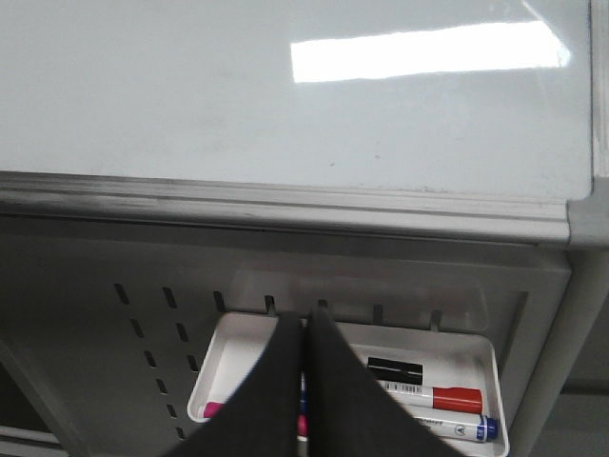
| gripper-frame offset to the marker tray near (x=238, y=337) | Left by 5.1 cm / down by 14.0 cm / forward by 20.5 cm. |
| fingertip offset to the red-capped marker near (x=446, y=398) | Right by 9.5 cm / down by 15.5 cm / forward by 15.5 cm. |
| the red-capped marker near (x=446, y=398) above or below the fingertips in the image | Below. |
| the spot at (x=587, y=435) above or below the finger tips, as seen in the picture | Below. |
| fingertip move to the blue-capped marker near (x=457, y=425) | Right by 9.8 cm / down by 16.2 cm / forward by 13.9 cm. |
